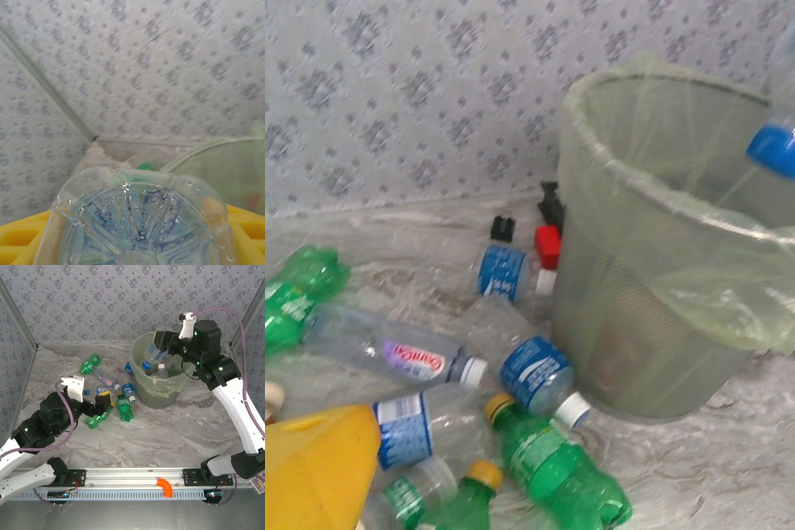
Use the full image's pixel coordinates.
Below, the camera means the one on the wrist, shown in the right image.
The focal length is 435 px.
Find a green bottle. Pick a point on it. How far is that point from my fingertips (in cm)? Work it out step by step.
Where the fingertips would meet: at (593, 428), depth ~ 9.3 cm
Green bottle: at (560, 469), depth ~ 35.3 cm
Ahead = object depth - fingertip depth = 35.3 - 9.3 = 26.0 cm
Right of the fingertips ~ -2.3 cm
Down from the fingertips ~ 13.2 cm
Straight-line distance = sqrt(ahead**2 + right**2 + down**2) = sqrt(26.0**2 + (-2.3)**2 + 13.2**2) = 29.2 cm
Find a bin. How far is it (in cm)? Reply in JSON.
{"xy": [670, 331], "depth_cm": 34.2}
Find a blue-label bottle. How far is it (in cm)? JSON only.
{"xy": [538, 375], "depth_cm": 41.3}
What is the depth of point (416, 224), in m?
0.617
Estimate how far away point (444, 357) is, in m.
0.413
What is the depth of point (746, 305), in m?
0.281
